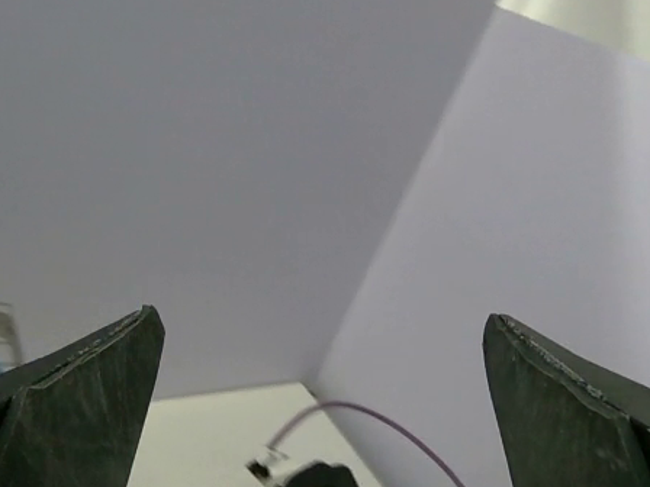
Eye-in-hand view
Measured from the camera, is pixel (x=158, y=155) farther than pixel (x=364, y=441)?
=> No.
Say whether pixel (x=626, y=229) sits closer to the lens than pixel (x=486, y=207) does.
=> Yes.
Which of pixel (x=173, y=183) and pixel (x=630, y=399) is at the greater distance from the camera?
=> I think pixel (x=173, y=183).
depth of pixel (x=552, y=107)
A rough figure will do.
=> Roughly 93 centimeters.
